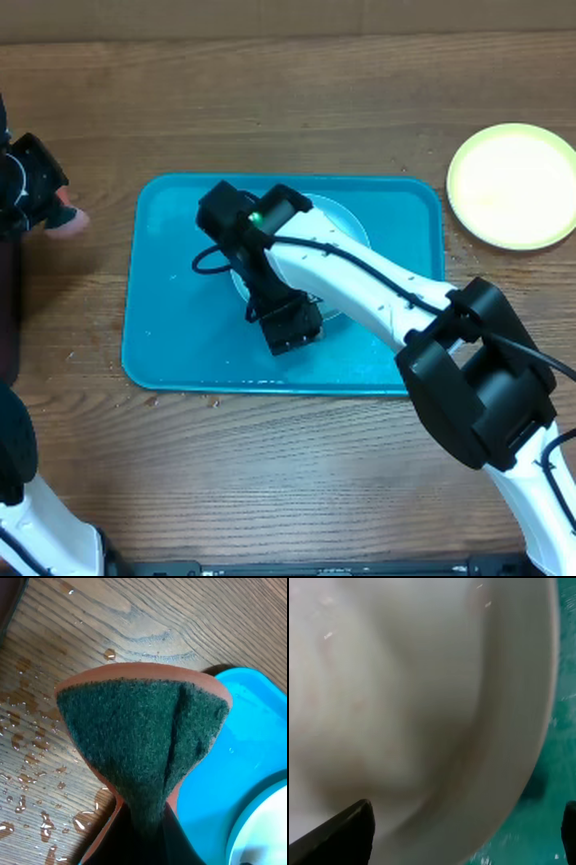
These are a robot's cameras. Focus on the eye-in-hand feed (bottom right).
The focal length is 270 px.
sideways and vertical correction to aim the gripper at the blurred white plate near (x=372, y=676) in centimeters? 3.1 left / 4.8 up
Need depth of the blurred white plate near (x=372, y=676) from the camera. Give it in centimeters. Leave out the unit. 8.5
